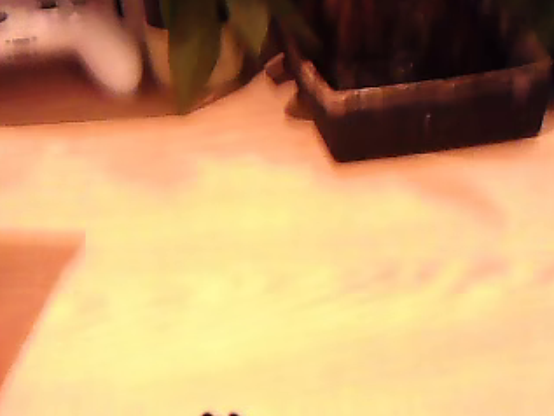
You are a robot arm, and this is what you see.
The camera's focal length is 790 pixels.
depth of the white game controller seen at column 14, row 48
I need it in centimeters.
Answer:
53.8 centimeters.
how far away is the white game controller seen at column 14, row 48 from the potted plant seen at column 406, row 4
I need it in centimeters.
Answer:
25.8 centimeters.
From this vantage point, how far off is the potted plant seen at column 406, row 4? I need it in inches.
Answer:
19.2 inches.
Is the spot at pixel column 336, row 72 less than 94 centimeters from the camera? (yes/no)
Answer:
Yes.
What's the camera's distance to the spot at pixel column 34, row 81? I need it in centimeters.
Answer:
57.5 centimeters.
